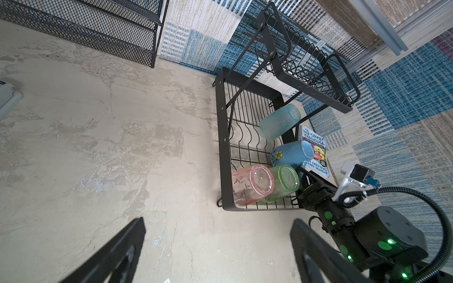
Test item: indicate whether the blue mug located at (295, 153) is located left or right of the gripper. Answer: right
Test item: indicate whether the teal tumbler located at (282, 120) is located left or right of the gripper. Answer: right
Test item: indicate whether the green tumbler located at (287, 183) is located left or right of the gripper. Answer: right
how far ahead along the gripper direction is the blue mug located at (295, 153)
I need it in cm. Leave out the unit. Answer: 32.0
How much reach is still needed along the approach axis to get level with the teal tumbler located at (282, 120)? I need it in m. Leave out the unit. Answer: 0.393
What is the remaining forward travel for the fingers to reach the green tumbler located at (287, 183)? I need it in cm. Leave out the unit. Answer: 22.1
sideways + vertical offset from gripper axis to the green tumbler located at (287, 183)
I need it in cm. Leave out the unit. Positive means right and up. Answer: (15.8, -16.8)
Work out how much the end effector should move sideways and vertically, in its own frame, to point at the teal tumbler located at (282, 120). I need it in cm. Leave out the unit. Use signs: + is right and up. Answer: (19.4, -8.7)
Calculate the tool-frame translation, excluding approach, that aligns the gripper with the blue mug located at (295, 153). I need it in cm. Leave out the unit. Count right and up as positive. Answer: (21.7, -15.4)
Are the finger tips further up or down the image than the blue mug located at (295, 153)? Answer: down
